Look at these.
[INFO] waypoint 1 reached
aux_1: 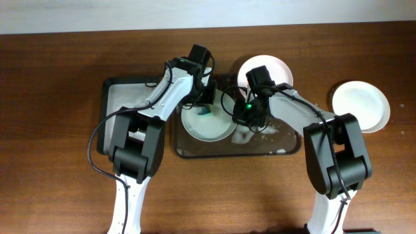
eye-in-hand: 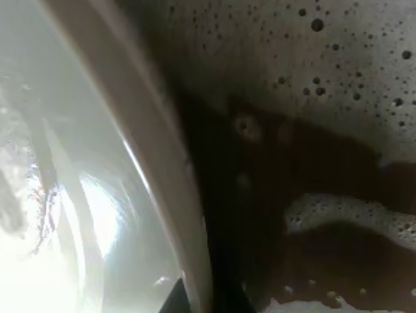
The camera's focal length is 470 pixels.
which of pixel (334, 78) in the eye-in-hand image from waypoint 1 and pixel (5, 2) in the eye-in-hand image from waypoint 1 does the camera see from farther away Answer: The more distant is pixel (5, 2) in the eye-in-hand image from waypoint 1.
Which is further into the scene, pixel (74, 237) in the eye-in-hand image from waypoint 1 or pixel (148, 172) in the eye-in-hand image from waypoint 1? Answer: pixel (74, 237) in the eye-in-hand image from waypoint 1
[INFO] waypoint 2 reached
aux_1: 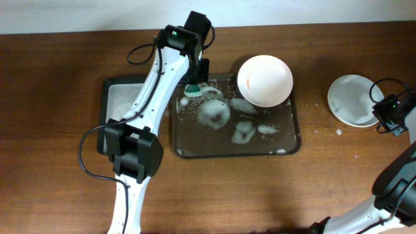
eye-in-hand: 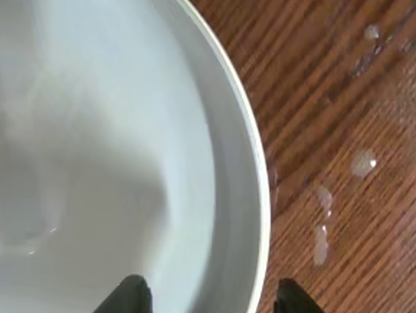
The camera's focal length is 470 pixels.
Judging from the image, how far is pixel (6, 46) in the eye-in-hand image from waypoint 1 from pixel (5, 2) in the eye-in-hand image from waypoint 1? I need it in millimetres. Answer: Close to 9 millimeters.
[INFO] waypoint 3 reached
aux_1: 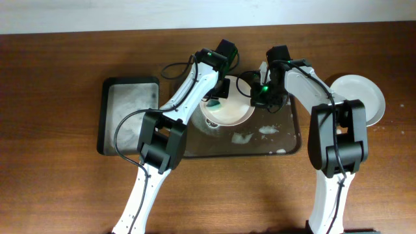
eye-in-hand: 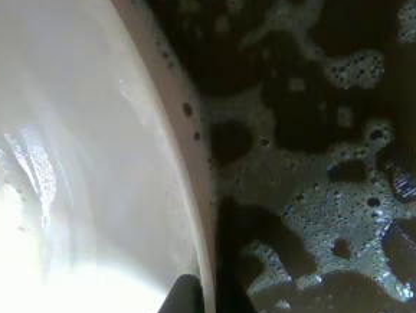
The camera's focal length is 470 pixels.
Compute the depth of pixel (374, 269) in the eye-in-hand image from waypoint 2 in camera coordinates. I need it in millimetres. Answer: 149 millimeters.
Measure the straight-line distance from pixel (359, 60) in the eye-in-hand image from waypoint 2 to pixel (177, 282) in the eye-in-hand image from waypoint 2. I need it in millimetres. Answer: Close to 90 millimeters.
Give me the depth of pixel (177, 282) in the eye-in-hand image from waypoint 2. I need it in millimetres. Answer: 153 millimeters.
